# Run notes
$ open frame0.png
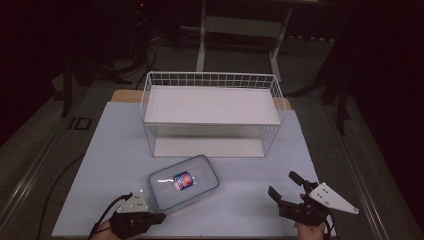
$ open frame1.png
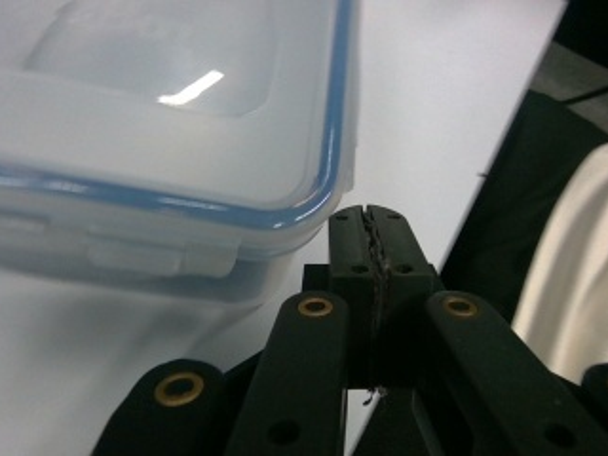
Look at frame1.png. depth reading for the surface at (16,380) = 122 millimeters.
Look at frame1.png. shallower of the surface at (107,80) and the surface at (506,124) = The surface at (107,80).
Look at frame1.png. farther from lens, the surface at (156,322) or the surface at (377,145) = The surface at (377,145).
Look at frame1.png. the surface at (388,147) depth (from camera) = 190 millimeters.
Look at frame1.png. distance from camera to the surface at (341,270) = 81 millimeters.
